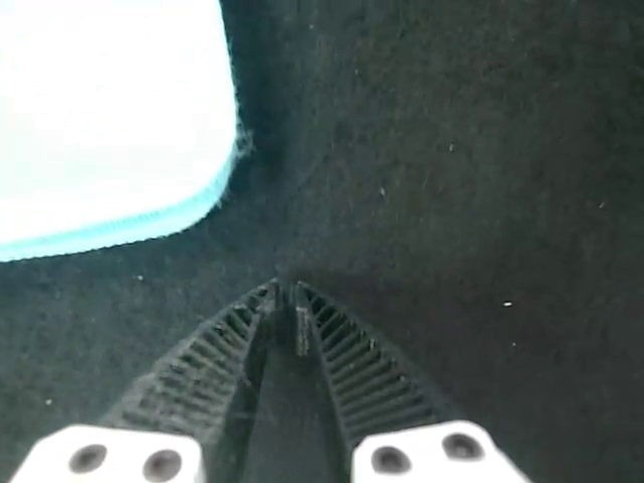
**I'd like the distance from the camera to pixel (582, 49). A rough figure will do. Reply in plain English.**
The camera depth at pixel (582, 49) is 13 cm.

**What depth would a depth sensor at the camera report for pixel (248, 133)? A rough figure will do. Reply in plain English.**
The range from the camera to pixel (248, 133) is 13 cm.

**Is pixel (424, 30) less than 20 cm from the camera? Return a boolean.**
True

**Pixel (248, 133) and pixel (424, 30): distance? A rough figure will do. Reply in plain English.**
Going straight from pixel (248, 133) to pixel (424, 30) covers 6 cm.

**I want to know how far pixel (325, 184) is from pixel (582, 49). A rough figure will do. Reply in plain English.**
distance from pixel (325, 184) to pixel (582, 49) is roughly 8 cm

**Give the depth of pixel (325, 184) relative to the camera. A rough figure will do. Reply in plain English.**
The camera is separated from pixel (325, 184) by 13 cm.

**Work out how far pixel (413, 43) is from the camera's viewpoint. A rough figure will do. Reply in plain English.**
Pixel (413, 43) sits 13 cm from the camera.

